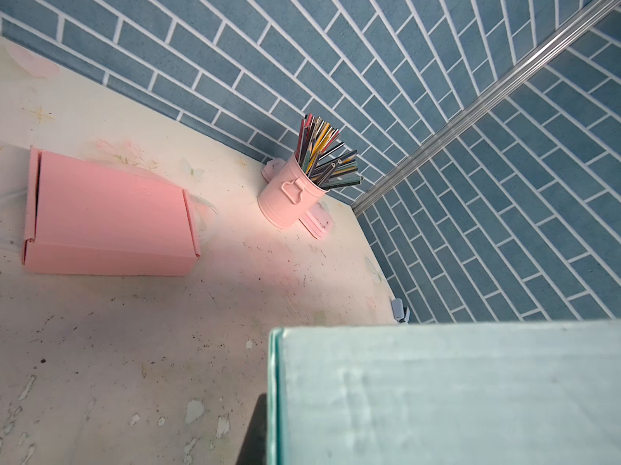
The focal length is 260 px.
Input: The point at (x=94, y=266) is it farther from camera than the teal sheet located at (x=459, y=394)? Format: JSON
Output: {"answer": true}
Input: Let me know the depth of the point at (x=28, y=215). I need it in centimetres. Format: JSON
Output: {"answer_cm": 19.1}
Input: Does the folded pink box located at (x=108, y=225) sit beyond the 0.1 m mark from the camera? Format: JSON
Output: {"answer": true}
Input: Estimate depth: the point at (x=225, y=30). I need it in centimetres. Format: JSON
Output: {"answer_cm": 44.1}
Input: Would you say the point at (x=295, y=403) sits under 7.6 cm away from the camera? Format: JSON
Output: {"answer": true}
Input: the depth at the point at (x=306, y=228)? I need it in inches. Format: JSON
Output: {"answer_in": 24.2}
